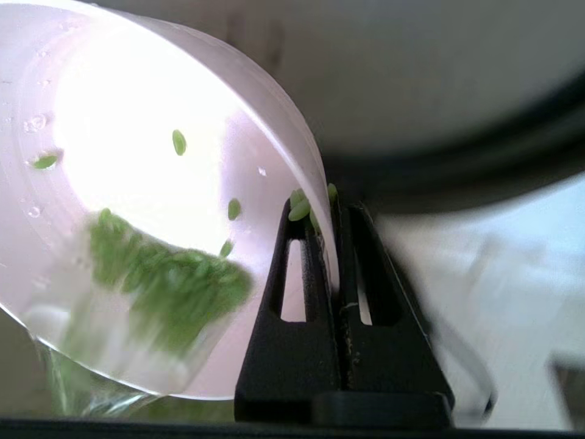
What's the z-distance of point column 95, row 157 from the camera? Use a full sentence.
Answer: Point column 95, row 157 appears at a camera distance of 15.8 cm.
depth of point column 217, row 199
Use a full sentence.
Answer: Looking through the camera, point column 217, row 199 is about 15.9 cm away.
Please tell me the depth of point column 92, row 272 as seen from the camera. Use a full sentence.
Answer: The distance between the lens and point column 92, row 272 is 17.1 cm.
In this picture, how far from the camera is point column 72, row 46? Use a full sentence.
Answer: The depth of point column 72, row 46 is 12.7 cm.
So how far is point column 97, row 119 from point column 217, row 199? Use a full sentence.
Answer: A string stretched from point column 97, row 119 to point column 217, row 199 would measure 5.4 cm.
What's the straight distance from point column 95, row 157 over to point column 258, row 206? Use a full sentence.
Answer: As the crow flies, point column 95, row 157 to point column 258, row 206 is 7.0 cm.
